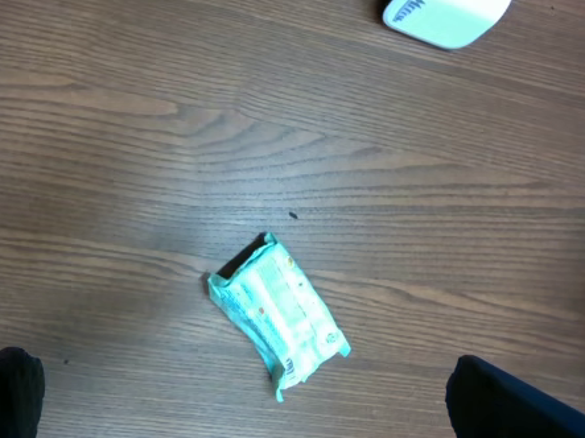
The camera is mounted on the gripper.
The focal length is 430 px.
Query: Report the depth value at the spot at pixel column 71, row 24. I need it in m.
Result: Approximately 0.323m.
Query: what's the real distance the spot at pixel column 377, row 379 to the spot at pixel column 152, row 350
I need it in m.
Result: Approximately 0.202m.
Query: the spot at pixel column 568, row 145 further from lens than the spot at pixel column 152, row 350
True or false?
Result: True.
Query: Distance of the spot at pixel column 377, row 379 from the lens (m)?
Result: Approximately 0.397m.
Query: The spot at pixel column 307, row 399 is how far from the spot at pixel column 568, row 145 (m)?
Result: Approximately 0.365m.
Query: please estimate depth for the spot at pixel column 152, row 352
I need it in m.
Result: Approximately 0.337m.
Query: please estimate depth for the spot at pixel column 307, row 399
I need it in m.
Result: Approximately 0.376m.
